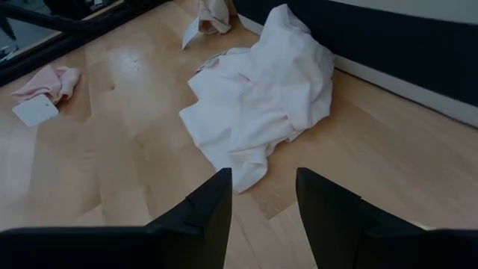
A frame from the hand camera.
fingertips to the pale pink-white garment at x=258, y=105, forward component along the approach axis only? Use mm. Still 115 millimetres.
